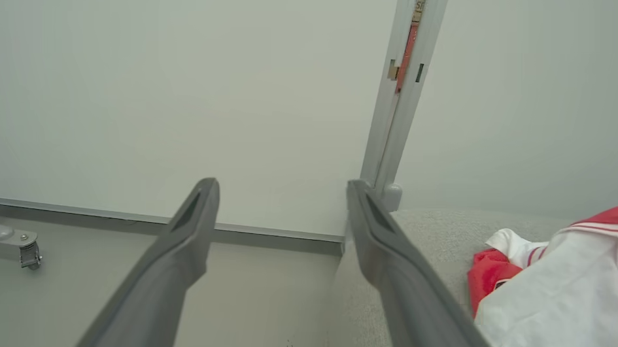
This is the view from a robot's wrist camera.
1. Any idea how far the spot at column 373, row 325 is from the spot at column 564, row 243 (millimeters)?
Roughly 187 millimeters.
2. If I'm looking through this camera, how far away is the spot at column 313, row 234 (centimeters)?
I'd say 80.0 centimeters.
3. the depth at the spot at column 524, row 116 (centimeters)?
Depth: 66.9 centimeters.
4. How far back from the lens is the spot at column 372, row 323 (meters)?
Around 0.347 meters.
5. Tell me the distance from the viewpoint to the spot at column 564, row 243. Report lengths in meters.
The spot at column 564, row 243 sits about 0.244 meters away.
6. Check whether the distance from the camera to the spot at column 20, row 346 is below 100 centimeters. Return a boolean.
True
